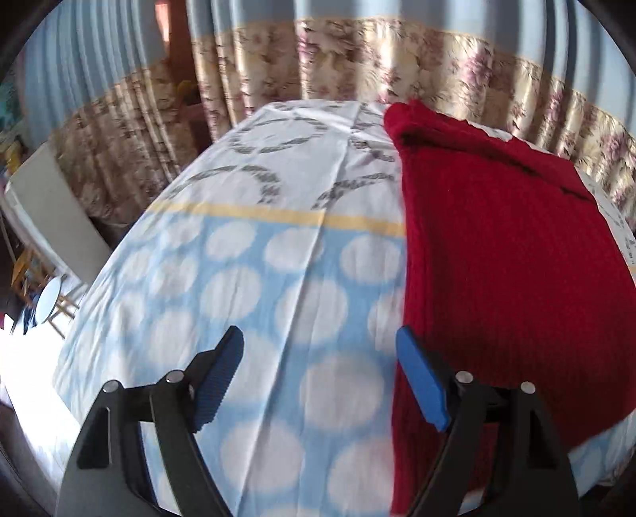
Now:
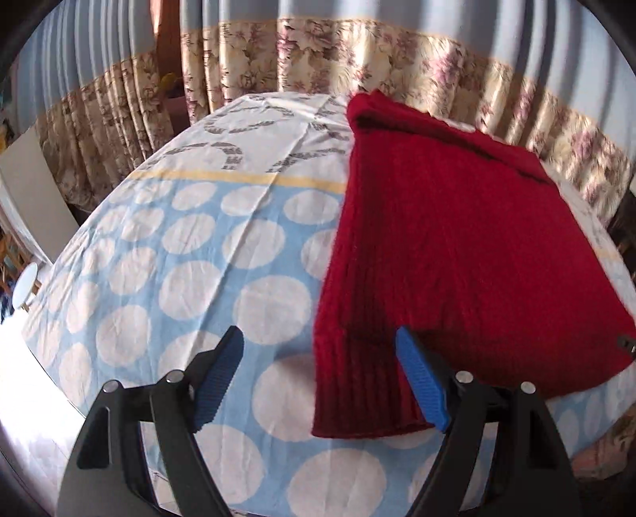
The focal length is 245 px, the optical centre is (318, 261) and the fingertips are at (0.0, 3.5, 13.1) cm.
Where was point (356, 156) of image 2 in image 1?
[408, 184]
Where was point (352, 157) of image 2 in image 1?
[404, 185]
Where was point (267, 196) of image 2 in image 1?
[319, 244]
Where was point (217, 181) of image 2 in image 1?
[254, 221]
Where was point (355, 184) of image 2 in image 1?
[414, 222]
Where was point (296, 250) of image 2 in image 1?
[362, 318]
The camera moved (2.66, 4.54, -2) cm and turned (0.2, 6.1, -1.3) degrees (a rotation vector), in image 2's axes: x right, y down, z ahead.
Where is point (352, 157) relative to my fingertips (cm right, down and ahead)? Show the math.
Match in image 1: (404, 185)
Lens distortion: too large to triangulate
Depth by eye ≈ 25.4 cm
Right of the camera ≈ 3.7 cm
Down from the camera ≈ -11.6 cm
Offset = (right, down, depth) - fingertips = (3.7, -11.6, 25.4) - (0.0, 3.5, 13.1) = (3.7, -15.1, 12.3) cm
Between the fingers? no
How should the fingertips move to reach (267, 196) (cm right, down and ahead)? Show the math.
Match in image 1: (319, 244)
Lens distortion: small
Corrected for the turn = (319, 244) rotated by (-0.2, -6.1, 1.3) degrees = (293, 245)
Disparity in y = 245 - 196 = 49 px
Pixels from centre = 245 - 261 = -16 px
Depth = (focal length × move down - pixels from centre × move ahead) / disparity = (245 × 4.54 - (-16) × (-2)) / 49 = (1112.3 - 32) / 49 = 1080.3 / 49 = 22.0 cm
Right of the camera ≈ -4.8 cm
Down from the camera ≈ -6.1 cm
Offset = (right, down, depth) - fingertips = (-4.8, -6.1, 22.0) - (0.0, 3.5, 13.1) = (-4.8, -9.6, 8.9) cm
Between the fingers? no
